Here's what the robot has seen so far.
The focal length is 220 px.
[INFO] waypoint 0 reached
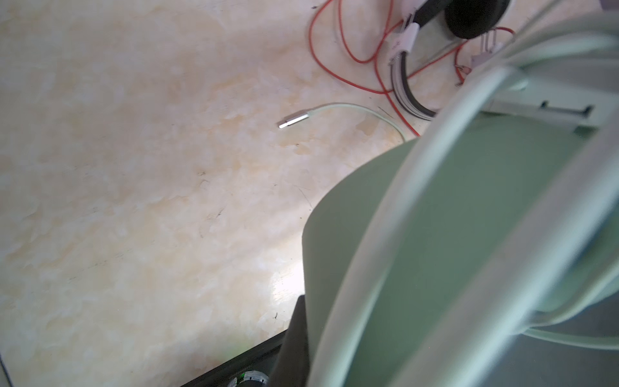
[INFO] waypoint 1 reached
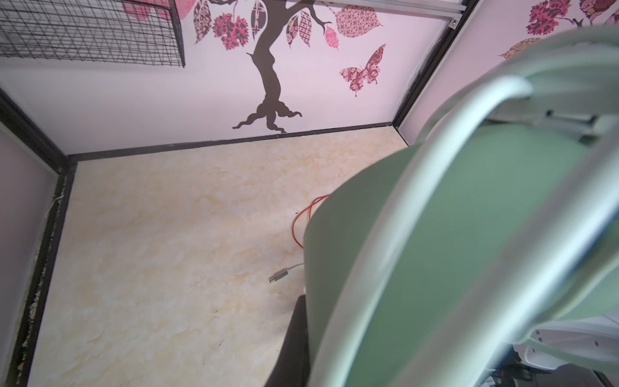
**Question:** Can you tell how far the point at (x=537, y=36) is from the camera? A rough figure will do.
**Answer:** Around 57 centimetres.

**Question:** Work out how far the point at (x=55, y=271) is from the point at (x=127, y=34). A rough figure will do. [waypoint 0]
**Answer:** Around 31 centimetres.

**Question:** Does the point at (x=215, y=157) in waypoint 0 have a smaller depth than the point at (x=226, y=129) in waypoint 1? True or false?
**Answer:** True.

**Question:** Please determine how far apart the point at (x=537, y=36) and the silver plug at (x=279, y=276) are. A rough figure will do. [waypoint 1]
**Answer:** Around 89 centimetres.

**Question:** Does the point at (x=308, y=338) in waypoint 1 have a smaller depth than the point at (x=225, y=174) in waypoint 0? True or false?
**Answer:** True.

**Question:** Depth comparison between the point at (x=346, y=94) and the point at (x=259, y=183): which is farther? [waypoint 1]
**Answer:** The point at (x=346, y=94).

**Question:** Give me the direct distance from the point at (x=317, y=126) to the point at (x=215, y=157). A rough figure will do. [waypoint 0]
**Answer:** Around 16 centimetres.

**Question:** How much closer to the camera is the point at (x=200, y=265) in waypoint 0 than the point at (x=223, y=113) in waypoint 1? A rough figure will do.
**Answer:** 39 centimetres.

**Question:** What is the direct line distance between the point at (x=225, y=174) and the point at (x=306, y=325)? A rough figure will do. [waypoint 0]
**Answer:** Around 28 centimetres.

